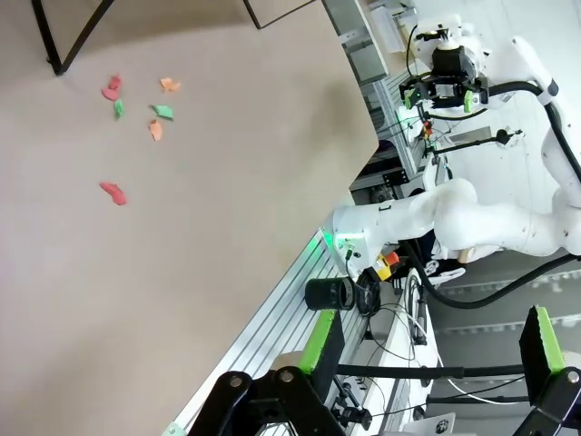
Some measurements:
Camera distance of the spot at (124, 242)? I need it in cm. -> 30.5
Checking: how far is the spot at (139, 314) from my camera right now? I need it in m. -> 0.310
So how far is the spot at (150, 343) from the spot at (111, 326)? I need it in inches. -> 2.1
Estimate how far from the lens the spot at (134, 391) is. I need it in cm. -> 28.2
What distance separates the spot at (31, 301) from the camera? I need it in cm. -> 20.5
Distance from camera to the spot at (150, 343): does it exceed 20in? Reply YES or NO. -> NO
